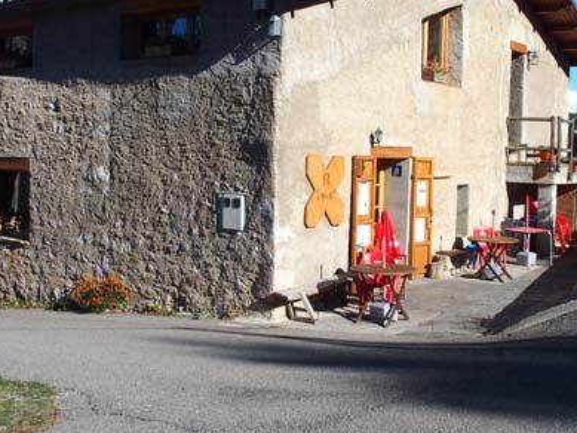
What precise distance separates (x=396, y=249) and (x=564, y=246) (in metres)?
7.57

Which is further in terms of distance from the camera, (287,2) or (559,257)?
(559,257)

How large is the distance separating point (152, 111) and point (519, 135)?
29.5ft

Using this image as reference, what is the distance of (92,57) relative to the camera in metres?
11.6

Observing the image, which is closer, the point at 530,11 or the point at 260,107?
the point at 260,107

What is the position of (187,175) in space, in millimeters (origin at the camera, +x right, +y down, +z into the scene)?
(-1335, -550, 10457)

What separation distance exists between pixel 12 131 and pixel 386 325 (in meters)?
7.03

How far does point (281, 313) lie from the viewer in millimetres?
9939

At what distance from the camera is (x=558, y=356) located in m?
6.64

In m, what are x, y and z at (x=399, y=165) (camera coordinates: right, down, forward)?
(1.74, -0.80, 12.00)

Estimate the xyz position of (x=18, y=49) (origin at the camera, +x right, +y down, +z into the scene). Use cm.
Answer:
(-457, -284, 1342)

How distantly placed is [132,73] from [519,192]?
9.76 meters

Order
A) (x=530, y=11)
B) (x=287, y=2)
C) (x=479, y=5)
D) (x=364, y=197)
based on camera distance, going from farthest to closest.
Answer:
(x=530, y=11) → (x=479, y=5) → (x=364, y=197) → (x=287, y=2)

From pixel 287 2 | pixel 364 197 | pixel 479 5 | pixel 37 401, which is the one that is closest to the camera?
pixel 37 401

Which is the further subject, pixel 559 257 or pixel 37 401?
pixel 559 257

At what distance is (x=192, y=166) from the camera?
34.1 feet

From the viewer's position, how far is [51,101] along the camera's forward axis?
12.2 m

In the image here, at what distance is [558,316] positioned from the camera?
8.74 m

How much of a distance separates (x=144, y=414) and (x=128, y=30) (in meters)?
7.33

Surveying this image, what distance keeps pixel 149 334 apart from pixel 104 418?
3.91 metres

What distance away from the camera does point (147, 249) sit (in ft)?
36.0

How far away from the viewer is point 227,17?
9887 millimetres

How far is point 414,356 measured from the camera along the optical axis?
23.9ft
